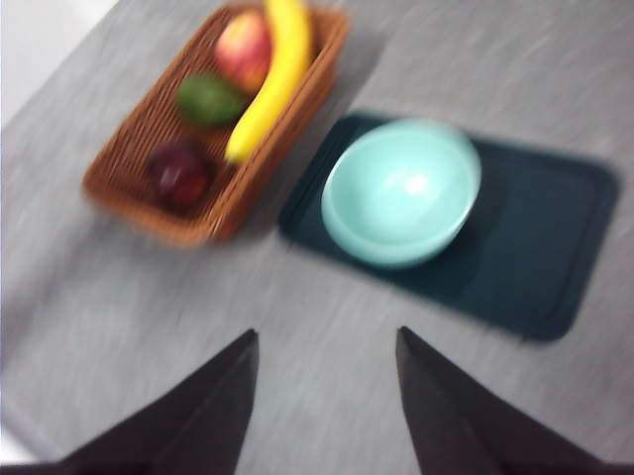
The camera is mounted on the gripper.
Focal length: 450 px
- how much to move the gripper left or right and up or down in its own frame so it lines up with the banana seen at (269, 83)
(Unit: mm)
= 57 left, then 52 up
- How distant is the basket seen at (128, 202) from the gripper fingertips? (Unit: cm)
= 39.4
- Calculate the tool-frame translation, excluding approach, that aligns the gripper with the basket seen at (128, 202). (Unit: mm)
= 200 left, then 61 down
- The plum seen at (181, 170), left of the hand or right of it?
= left
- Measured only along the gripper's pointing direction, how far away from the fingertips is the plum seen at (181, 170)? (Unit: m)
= 0.332
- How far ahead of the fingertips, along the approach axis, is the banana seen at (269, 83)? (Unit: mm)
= 383
